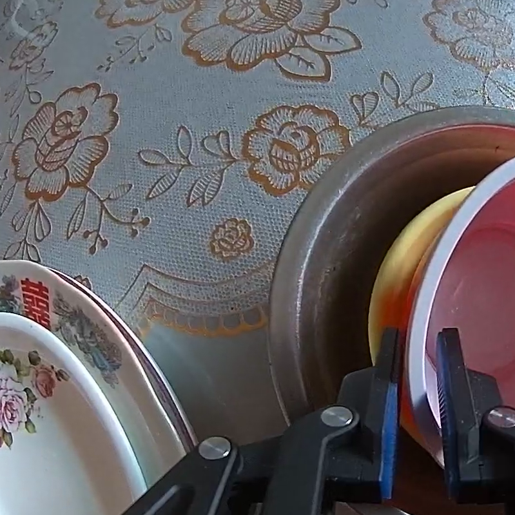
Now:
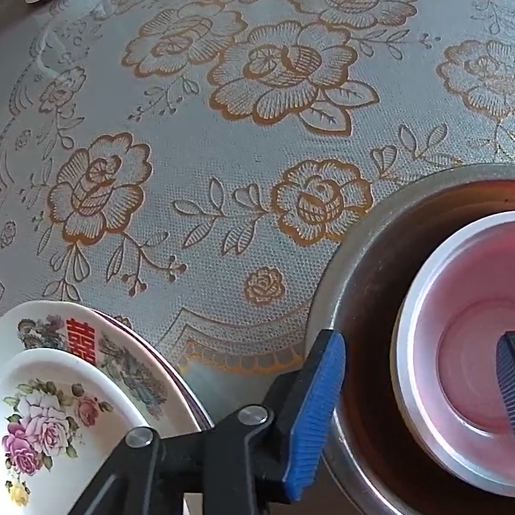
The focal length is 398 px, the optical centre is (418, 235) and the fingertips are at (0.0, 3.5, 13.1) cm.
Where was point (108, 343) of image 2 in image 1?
[62, 304]
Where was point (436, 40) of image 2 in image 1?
out of view
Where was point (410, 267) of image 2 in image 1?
[391, 215]
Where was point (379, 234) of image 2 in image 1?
[356, 179]
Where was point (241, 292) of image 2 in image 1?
[206, 247]
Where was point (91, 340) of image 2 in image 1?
[46, 301]
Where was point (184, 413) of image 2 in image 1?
[139, 380]
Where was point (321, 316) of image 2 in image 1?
[290, 269]
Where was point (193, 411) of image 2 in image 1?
[149, 377]
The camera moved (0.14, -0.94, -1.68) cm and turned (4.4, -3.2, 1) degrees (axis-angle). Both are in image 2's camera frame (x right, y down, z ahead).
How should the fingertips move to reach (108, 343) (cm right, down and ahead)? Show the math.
Same point in image 1: (62, 304)
Lens distortion: too large to triangulate
Depth ≈ 13.0 cm
Right of the camera ≈ -13.6 cm
Down from the camera ≈ 4.8 cm
From the fingertips = (right, down, depth) - fingertips = (-13.6, 4.8, 13.0) - (0.0, 3.5, 13.1) = (-13.6, 1.3, -0.1) cm
If I closed now, would that point be between the fingertips? no
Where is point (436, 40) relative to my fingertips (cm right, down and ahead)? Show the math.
Same point in image 1: out of view, so can't triangulate
Depth ≈ 29.5 cm
Right of the camera ≈ 1.4 cm
Down from the camera ≈ -15.9 cm
From the fingertips = (right, down, depth) - fingertips = (1.4, -15.9, 29.5) - (0.0, 3.5, 13.1) = (1.4, -19.4, 16.4) cm
If I closed now, would that point be between the fingertips? no
